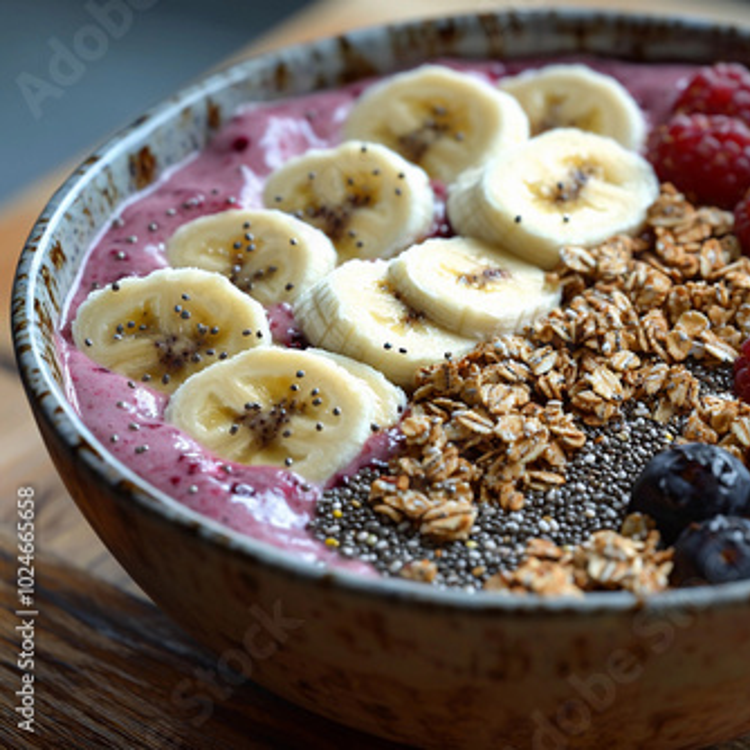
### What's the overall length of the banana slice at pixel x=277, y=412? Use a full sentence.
Lengthwise, the banana slice at pixel x=277, y=412 comes in at around 3.0 cm.

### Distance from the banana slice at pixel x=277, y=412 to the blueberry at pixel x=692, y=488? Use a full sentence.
The estimated distance from the banana slice at pixel x=277, y=412 to the blueberry at pixel x=692, y=488 is 6.4 cm.

